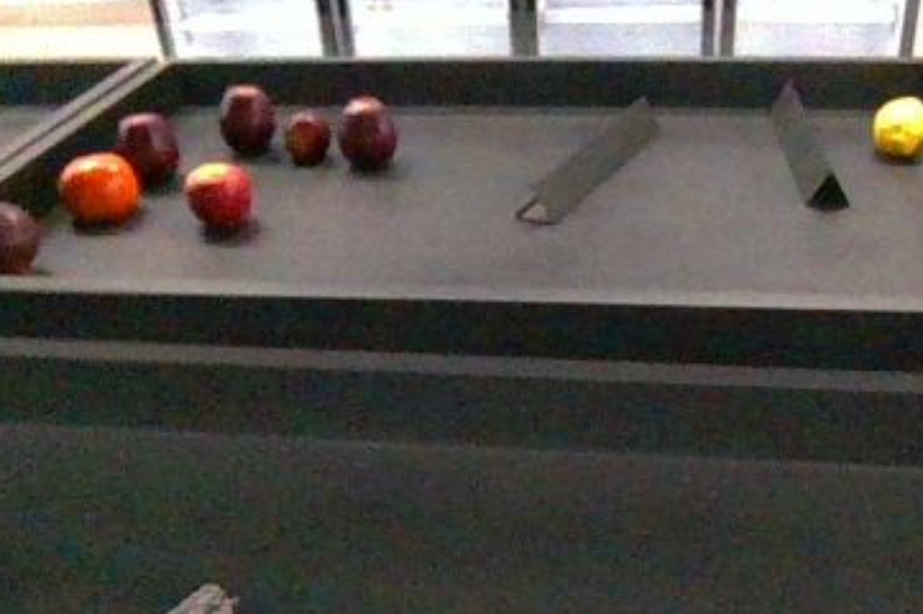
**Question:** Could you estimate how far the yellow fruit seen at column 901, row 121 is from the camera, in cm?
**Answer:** About 126 cm.

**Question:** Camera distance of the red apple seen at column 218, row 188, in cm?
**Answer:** About 111 cm.

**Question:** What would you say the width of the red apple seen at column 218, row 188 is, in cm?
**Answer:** About 7 cm.

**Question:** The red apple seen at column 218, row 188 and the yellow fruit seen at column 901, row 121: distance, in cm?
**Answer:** About 82 cm.

